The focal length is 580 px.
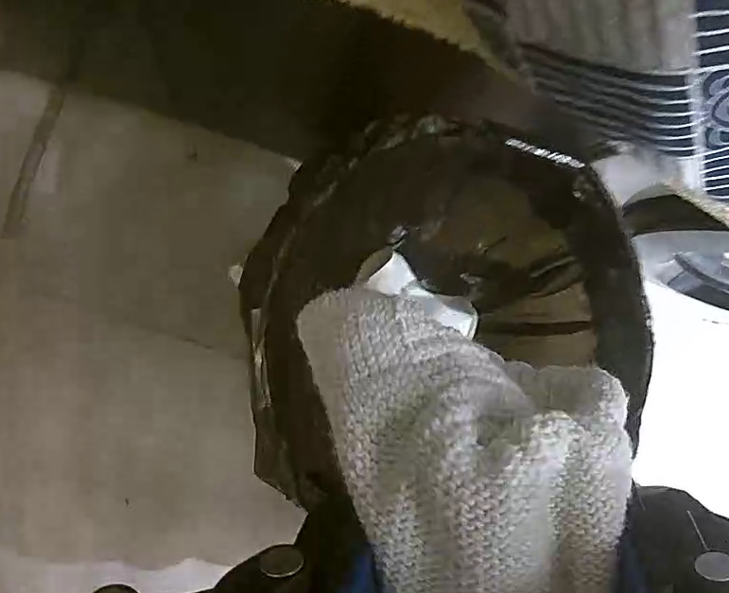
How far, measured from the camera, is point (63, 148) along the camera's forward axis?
747 millimetres

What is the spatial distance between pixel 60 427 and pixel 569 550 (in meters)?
0.848

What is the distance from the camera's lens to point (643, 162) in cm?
25.9

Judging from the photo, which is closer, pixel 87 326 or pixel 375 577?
pixel 375 577

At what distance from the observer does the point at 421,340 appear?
10.4 centimetres

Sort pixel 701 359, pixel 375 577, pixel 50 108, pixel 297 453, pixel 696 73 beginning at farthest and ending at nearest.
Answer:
1. pixel 701 359
2. pixel 50 108
3. pixel 297 453
4. pixel 696 73
5. pixel 375 577

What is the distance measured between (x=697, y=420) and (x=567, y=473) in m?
1.065

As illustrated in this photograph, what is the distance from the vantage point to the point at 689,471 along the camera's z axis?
0.960 meters

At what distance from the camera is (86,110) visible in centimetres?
75.0

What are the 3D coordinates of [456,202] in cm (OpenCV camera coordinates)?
(6.0, -6.2, 38.2)

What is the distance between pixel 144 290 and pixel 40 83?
0.352 meters

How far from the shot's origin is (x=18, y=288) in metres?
0.741

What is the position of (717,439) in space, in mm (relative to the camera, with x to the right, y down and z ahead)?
(676, 284, 963)

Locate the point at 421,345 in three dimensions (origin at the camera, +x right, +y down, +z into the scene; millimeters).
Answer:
(10, 9, 103)

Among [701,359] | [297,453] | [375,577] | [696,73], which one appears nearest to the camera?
[375,577]

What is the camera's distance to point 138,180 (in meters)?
0.772

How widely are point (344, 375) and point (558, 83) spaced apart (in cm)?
17.7

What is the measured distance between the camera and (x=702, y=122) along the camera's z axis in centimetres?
20.3

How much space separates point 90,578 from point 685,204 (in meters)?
0.942

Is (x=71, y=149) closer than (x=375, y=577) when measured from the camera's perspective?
No

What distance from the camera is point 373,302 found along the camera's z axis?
0.366 ft

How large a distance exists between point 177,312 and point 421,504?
0.758m

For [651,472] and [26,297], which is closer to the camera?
[26,297]
